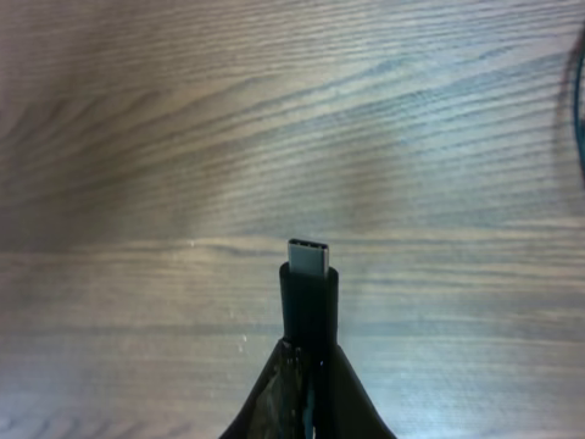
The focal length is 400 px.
For my depth test, please say which of the surface at column 462, row 266 and the surface at column 60, row 298 is the farther object. Reply in plain English.
Answer: The surface at column 60, row 298.
How far apart, point to point, are the surface at column 580, row 259 and the surface at column 450, row 233 (inches)? A rough figure will do. Reply in plain English.
Answer: Straight line: 4 inches.
I want to know how far the surface at column 580, row 259 is from the camera. In inches, please. A rough figure will do. Reply in plain English.
Answer: The camera is 10 inches from the surface at column 580, row 259.
Pick the nearer of the surface at column 450, row 233 and the surface at column 129, row 155. Reply in plain English.
Answer: That would be the surface at column 450, row 233.
Estimate how far from the lens the surface at column 226, row 200 is. In inches, please. A rough figure will do. Reply in plain English.
Answer: Approximately 12 inches.
What's the z-distance of the surface at column 536, row 277 from the camera (inches)? A rough figure will do. Reply in plain English.
Answer: The depth is 11 inches.
